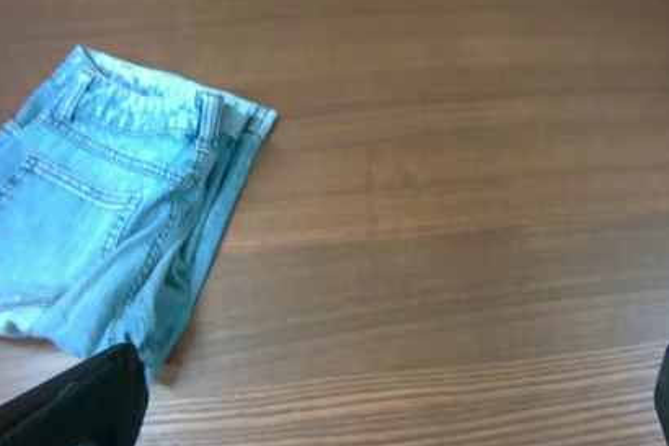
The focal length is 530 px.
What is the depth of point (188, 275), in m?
0.450
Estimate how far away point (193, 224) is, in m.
0.461
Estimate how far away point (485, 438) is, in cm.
42.8
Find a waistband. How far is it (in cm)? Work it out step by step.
Pixel: (134, 98)
Edge pixels: (52, 78), (265, 131)
Size in the image = sqrt((265 - 52)^2 + (131 - 78)^2) = 219 px
True size ≈ 19.5 cm
Distance = focal length * true size / size in the image = 530 * 19.5 / 219 = 47.2 cm
